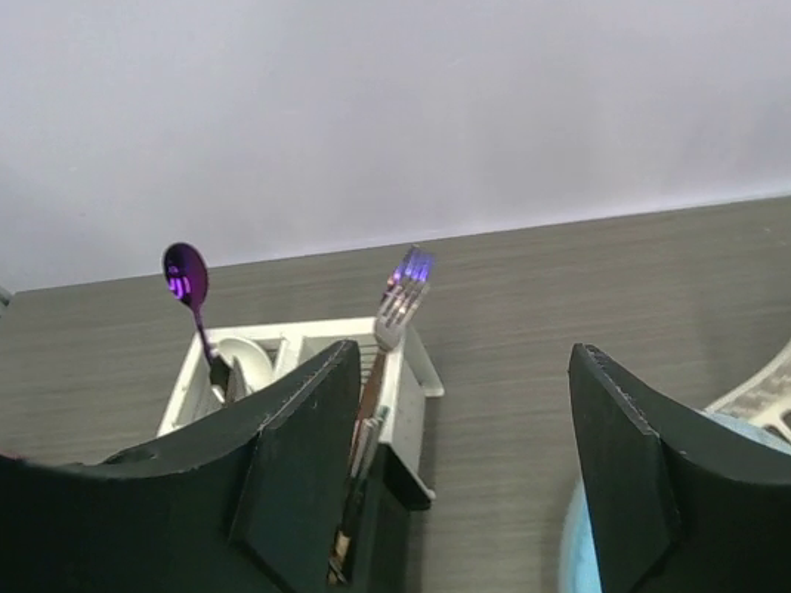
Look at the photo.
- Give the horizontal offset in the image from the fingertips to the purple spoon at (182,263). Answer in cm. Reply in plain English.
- The horizontal offset in the image from the tool tip to the purple spoon at (182,263) is 23 centimetres to the left.
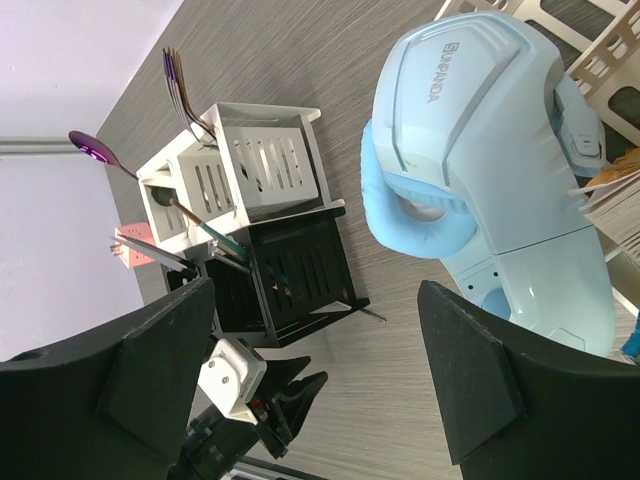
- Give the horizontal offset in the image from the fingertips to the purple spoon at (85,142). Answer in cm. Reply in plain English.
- The horizontal offset in the image from the tool tip to the purple spoon at (85,142) is 25 centimetres to the left.
